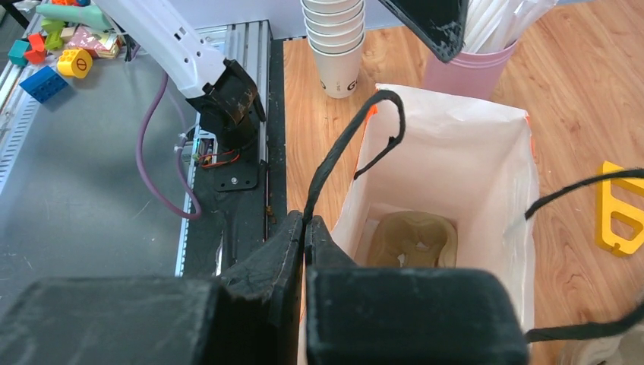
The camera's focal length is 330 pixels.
Prompt: what is distance between point (50, 42) and the pulp carrier at (414, 240)
A. 50.1 inches
B. 74.8 inches
C. 111.8 inches
D. 33.5 inches
Response: D

Prompt: From where this photo was taken, how far away is the pulp carrier at (414, 240)?
A. 16.1 inches
B. 7.4 inches
Response: A

Prompt: How much farther off is point (132, 237) than point (464, 162)?
A. 2.0 inches
B. 3.6 inches
C. 1.1 inches
D. 6.5 inches
Response: D

Prompt: When you look at this photo, can you tell me which of the two, point (576, 236) or point (50, 42), is positioned farther away from the camera that took it?
A. point (576, 236)
B. point (50, 42)
Response: B

